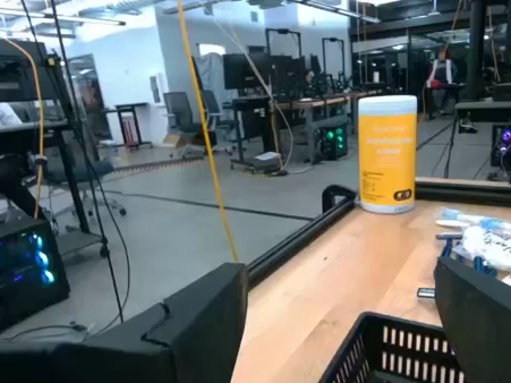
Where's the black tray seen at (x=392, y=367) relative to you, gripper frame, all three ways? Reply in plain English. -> Using the gripper's own axes, the move from the fingertips to the black tray is 2.5 in to the right, 7.1 in down and 5.9 in forward.
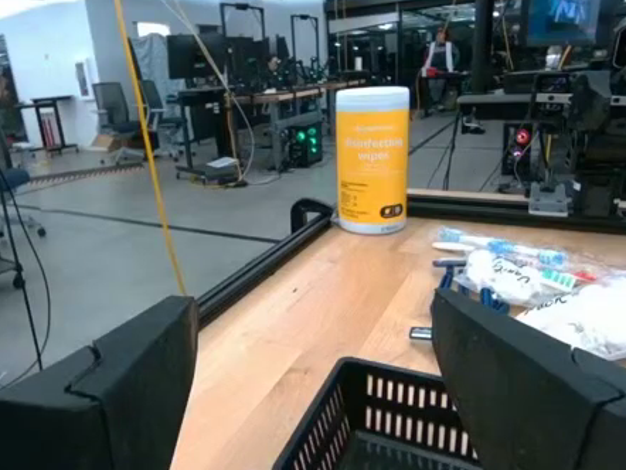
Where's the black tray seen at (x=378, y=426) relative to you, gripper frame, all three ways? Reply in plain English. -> Using the gripper's own axes, the move from the fingertips to the black tray is 2.5 in to the right, 7.1 in down and 5.9 in forward.
